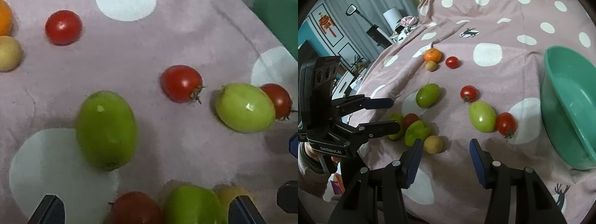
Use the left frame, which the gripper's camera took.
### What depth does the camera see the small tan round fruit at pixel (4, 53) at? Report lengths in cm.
The camera is 18.6 cm from the small tan round fruit at pixel (4, 53).

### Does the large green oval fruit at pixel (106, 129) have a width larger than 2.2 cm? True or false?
true

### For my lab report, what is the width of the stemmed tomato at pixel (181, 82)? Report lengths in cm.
My estimate is 3.2 cm.

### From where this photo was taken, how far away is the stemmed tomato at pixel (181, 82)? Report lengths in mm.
I'd say 207 mm.

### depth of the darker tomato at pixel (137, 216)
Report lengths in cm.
Around 14.3 cm.

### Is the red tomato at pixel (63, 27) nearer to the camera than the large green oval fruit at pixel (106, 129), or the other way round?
Should be the large green oval fruit.

